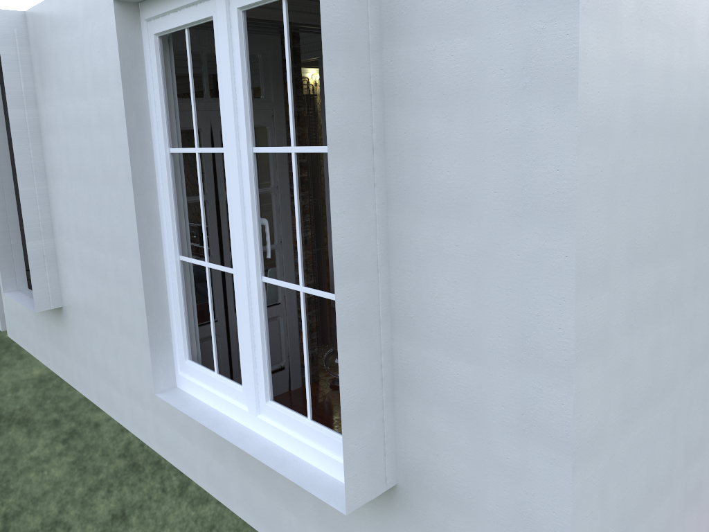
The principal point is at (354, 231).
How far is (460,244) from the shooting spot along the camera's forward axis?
1942 millimetres

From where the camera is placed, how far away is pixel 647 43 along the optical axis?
6.07 feet

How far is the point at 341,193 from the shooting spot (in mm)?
1998

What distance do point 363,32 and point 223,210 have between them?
251 centimetres

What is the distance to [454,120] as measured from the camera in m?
1.89

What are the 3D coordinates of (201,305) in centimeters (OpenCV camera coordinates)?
(-106, 51, 425)

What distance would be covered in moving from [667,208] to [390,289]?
99 cm

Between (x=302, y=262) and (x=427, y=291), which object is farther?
(x=302, y=262)

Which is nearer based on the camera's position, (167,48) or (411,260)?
(411,260)

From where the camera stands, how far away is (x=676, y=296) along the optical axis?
2.22m

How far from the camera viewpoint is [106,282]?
4.23m

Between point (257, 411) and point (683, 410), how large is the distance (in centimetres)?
176

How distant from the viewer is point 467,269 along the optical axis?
1.94 m

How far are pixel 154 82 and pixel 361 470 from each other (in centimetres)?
206

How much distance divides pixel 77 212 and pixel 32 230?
0.66 meters

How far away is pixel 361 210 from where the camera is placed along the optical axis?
2065mm

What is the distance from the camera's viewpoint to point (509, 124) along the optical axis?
1748mm

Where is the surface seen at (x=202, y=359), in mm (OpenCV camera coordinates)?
(-1062, 895, 4284)

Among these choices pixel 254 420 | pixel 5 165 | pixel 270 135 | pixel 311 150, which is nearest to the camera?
pixel 311 150

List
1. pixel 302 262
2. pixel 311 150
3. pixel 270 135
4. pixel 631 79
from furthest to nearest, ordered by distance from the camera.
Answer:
pixel 270 135
pixel 302 262
pixel 311 150
pixel 631 79

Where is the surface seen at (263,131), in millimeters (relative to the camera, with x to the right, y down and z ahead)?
(-663, -731, 4462)

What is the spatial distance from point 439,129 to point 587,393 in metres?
0.91

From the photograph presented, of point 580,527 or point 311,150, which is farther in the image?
point 311,150
